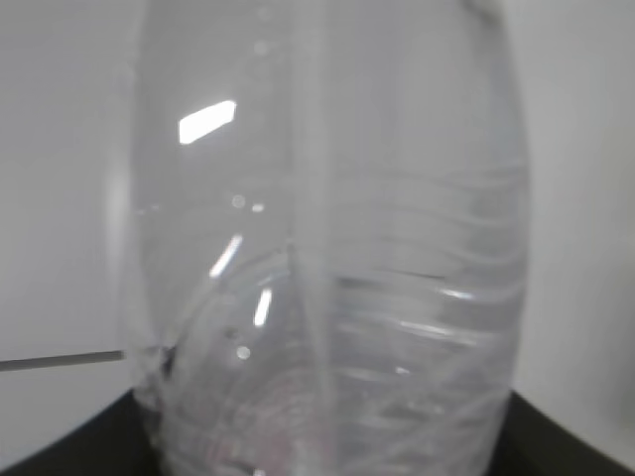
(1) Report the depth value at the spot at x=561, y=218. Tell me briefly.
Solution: The spot at x=561, y=218 lies at roughly 27.5cm from the camera.
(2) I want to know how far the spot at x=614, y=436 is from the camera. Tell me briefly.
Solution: From the lens, the spot at x=614, y=436 is about 24.4cm away.
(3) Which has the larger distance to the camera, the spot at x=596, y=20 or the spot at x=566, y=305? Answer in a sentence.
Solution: Of the pair the spot at x=596, y=20 and the spot at x=566, y=305, the one farther out is the spot at x=566, y=305.
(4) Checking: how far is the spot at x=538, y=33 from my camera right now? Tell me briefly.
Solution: The spot at x=538, y=33 sits 28.3cm from the camera.
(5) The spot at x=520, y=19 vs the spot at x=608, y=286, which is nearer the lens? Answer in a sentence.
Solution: Measured from the camera, the closer of the spot at x=520, y=19 and the spot at x=608, y=286 is the spot at x=608, y=286.
